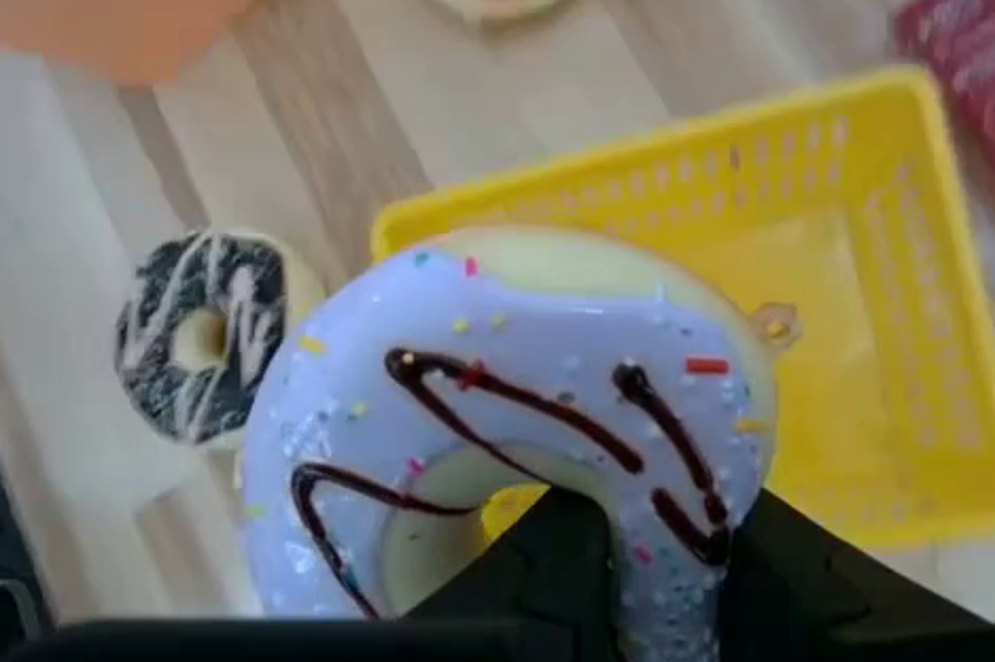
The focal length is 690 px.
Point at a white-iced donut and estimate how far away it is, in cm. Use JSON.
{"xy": [527, 353], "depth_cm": 7.6}
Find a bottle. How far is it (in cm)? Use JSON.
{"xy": [121, 28], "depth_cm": 26.3}
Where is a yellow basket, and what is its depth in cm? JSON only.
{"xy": [794, 194], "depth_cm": 21.2}
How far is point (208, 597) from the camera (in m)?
0.27
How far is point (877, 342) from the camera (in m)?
0.21
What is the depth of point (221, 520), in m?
0.27
